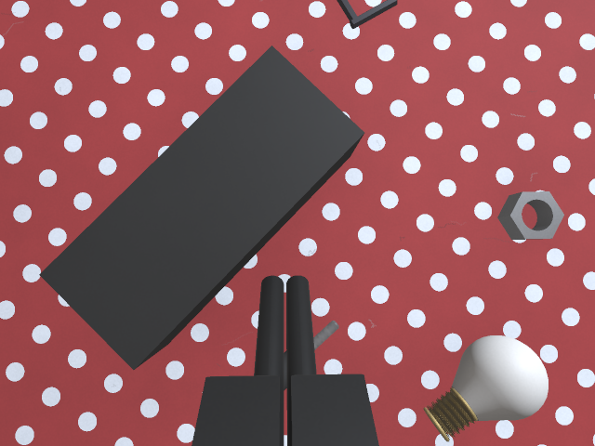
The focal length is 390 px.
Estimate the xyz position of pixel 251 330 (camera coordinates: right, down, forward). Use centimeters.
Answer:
(-1.9, 4.5, 16.2)

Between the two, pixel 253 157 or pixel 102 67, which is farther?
pixel 102 67

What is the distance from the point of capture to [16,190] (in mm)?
165

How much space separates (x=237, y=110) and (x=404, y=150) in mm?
77

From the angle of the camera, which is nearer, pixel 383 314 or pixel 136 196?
pixel 136 196

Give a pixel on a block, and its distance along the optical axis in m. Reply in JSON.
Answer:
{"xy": [204, 208], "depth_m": 0.131}

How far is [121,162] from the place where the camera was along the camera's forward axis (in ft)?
0.547

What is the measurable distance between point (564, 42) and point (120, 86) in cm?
19.9

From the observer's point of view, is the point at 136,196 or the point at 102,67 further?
the point at 102,67

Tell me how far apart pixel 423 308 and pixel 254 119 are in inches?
4.09

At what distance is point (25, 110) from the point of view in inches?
6.61

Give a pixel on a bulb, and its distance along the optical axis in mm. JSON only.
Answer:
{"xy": [492, 386], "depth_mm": 136}

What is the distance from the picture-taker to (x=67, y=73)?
16.9 cm

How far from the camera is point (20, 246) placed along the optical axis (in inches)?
6.44

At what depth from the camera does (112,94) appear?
169 mm

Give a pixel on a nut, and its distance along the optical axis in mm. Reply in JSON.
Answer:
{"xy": [542, 209], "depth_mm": 162}

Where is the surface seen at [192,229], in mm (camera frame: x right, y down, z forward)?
(-35, 2, 130)

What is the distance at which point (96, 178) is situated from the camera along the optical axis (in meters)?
0.166

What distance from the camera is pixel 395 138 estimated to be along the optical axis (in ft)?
0.554

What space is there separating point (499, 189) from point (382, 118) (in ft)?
0.195
